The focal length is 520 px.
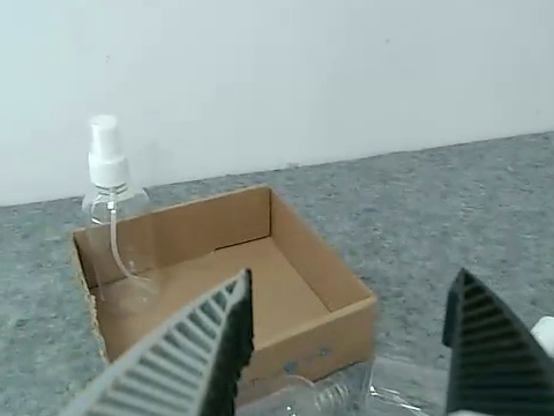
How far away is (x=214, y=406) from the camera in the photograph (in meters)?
0.092

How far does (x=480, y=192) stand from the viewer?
2.095 ft

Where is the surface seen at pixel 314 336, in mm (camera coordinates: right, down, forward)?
(27, 92, 373)

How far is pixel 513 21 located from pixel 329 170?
290 millimetres

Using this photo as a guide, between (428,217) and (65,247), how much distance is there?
397mm

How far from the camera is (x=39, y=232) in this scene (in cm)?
56.8

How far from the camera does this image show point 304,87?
62.7cm

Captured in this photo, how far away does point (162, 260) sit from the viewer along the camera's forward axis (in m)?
0.516

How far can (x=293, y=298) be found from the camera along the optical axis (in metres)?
0.474

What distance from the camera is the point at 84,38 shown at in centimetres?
54.5

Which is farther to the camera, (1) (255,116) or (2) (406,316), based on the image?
(1) (255,116)

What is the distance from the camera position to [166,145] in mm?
643

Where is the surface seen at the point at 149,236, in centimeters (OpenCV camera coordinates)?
(-11.0, 2.4, 45.8)

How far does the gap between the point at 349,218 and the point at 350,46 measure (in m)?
0.201

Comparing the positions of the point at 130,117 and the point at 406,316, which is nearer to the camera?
the point at 406,316

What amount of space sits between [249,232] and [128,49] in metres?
0.237
